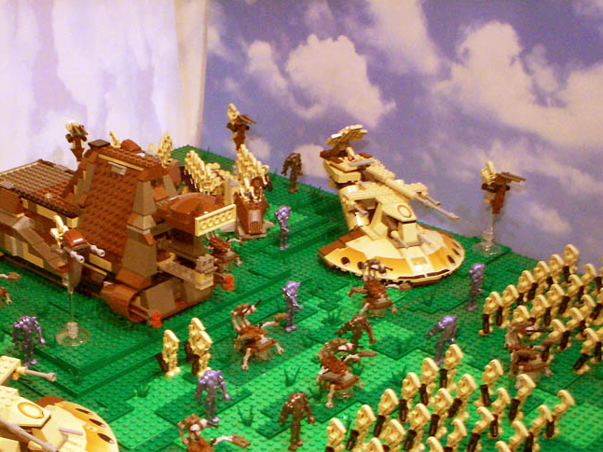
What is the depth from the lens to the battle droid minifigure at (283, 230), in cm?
111.7
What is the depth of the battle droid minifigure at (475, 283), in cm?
99.5
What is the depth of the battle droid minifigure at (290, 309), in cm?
95.0
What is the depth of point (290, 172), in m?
1.263
